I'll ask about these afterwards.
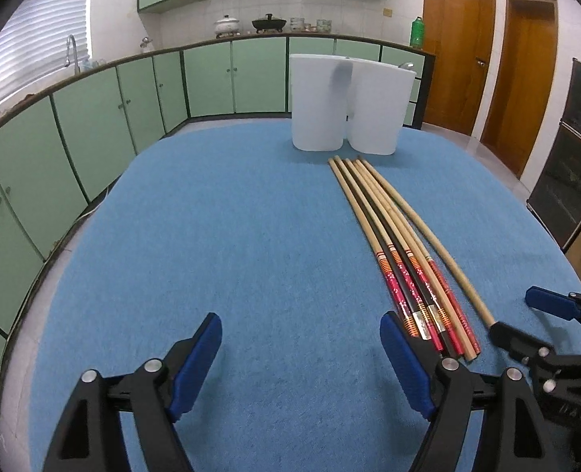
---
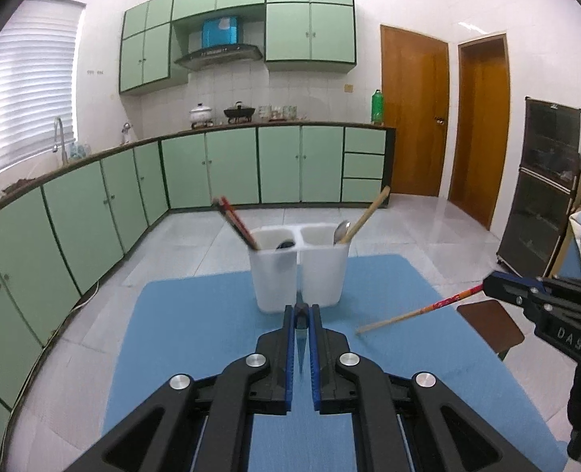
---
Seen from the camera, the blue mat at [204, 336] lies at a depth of 13.3 inches.
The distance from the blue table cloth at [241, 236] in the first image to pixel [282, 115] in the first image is 81.6 inches.
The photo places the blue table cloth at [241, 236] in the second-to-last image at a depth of 7.3 inches.
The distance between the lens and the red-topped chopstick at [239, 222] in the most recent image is 11.5 inches.
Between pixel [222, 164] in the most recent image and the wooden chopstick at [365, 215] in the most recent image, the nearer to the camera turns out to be the wooden chopstick at [365, 215] in the most recent image.
